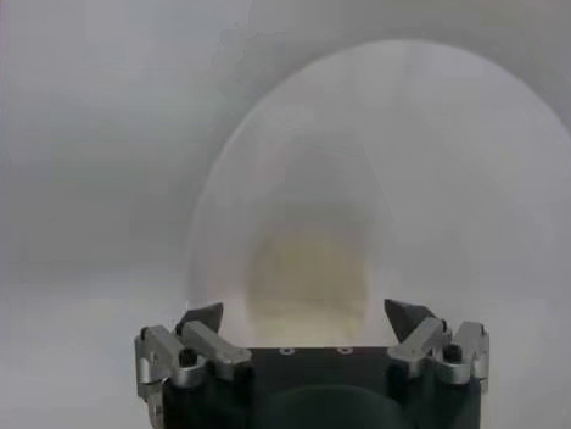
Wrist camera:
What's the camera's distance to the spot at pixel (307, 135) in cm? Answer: 26.3cm.
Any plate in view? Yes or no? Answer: Yes.
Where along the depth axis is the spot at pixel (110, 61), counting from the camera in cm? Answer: 24.4cm.
